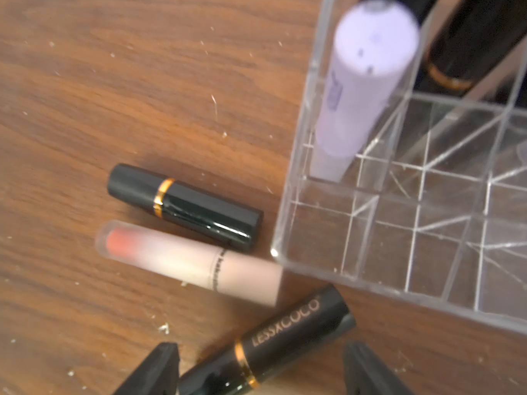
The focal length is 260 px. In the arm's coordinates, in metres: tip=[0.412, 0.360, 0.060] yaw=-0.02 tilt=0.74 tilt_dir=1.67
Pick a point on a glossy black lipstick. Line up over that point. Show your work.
Glossy black lipstick: at (266, 353)
Where the gripper would land: (254, 346)
Error right in the image ~ 0.005 m
Error up in the image ~ -0.003 m
Image right, in the arm's axes = (cos(yaw), sin(yaw)) = (cos(-0.02), sin(-0.02)) = (1.000, -0.020)
Image up, in the arm's axes = (-sin(yaw), cos(yaw)) = (0.020, 1.000)
Move = error right * image right + error up * image up = 0.005 * (1.000, -0.020) + (-0.003) * (0.020, 1.000) = (0.005, -0.003) m
Goal = tip + move = (0.412, 0.360) + (0.005, -0.003) = (0.417, 0.357) m
Length of the move = sqrt(0.005**2 + (-0.003)**2) = 0.006 m
Lined up before the move (within 0.02 m)? 0.006 < 0.02, so yes
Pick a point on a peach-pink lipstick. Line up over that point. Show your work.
Peach-pink lipstick: at (192, 261)
Where the gripper would land: (254, 346)
Error right in the image ~ -0.030 m
Error up in the image ~ 0.033 m
Image right, in the arm's axes = (cos(yaw), sin(yaw)) = (cos(-0.02), sin(-0.02)) = (1.000, -0.020)
Image up, in the arm's axes = (-sin(yaw), cos(yaw)) = (0.020, 1.000)
Move = error right * image right + error up * image up = -0.030 * (1.000, -0.020) + 0.033 * (0.020, 1.000) = (-0.029, 0.034) m
Goal = tip + move = (0.412, 0.360) + (-0.029, 0.034) = (0.383, 0.394) m
Length of the move = sqrt((-0.029)**2 + 0.034**2) = 0.045 m
Lined up before the move (within 0.02 m)? 0.045 >= 0.02, so no
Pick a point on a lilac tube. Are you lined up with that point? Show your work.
Lilac tube: at (363, 80)
Where the gripper would land: (254, 346)
Error right in the image ~ 0.033 m
Error up in the image ~ 0.069 m
Image right, in the arm's axes = (cos(yaw), sin(yaw)) = (cos(-0.02), sin(-0.02)) = (1.000, -0.020)
Image up, in the arm's axes = (-sin(yaw), cos(yaw)) = (0.020, 1.000)
Move = error right * image right + error up * image up = 0.033 * (1.000, -0.020) + 0.069 * (0.020, 1.000) = (0.034, 0.068) m
Goal = tip + move = (0.412, 0.360) + (0.034, 0.068) = (0.446, 0.428) m
Length of the move = sqrt(0.034**2 + 0.068**2) = 0.076 m
Lined up (within 0.02 m)? 0.076 >= 0.02, so no
